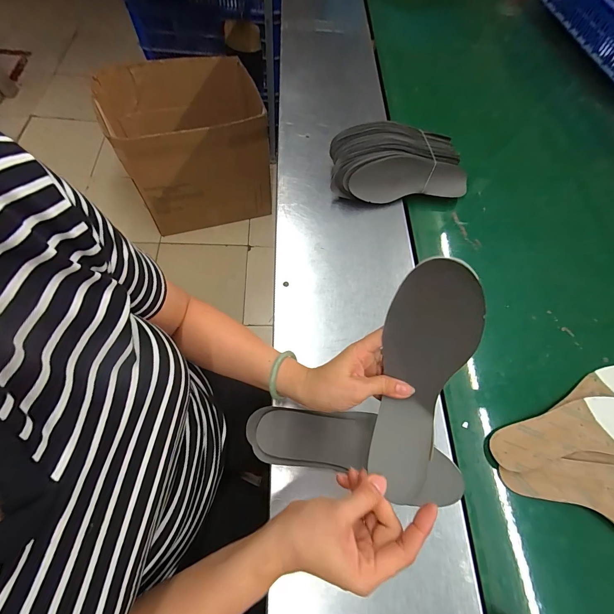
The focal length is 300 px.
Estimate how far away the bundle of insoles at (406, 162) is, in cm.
58.0
